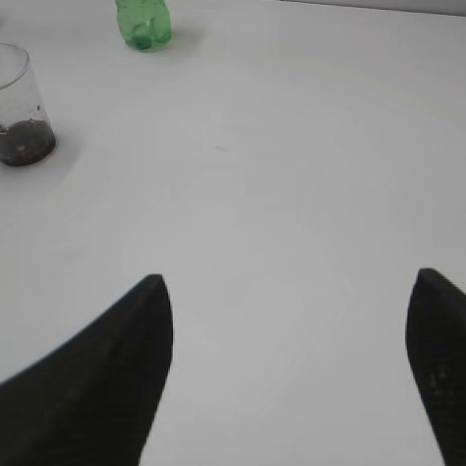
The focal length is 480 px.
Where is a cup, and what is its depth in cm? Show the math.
Position in the image: (13, 104)
Endpoints: (19, 46), (19, 166)
Apparent size = 166 - 46 = 120 px
True size ≈ 10.3 cm
Depth = focal length · true size / apparent size = 480 · 10.3 / 120 = 41.2 cm
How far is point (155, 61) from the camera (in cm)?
55.2
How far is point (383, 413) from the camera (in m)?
0.31
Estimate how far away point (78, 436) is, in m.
0.07
